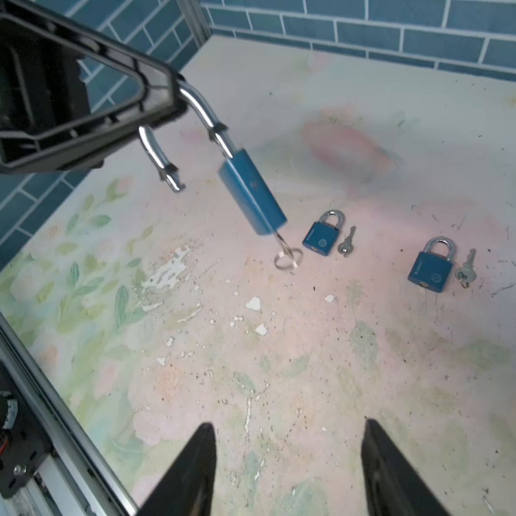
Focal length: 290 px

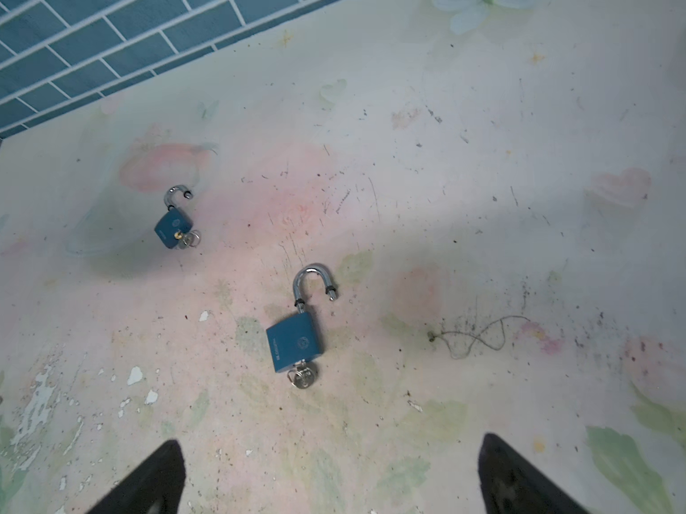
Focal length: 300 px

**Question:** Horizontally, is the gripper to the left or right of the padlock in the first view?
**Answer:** left

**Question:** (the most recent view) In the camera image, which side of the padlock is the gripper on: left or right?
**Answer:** right

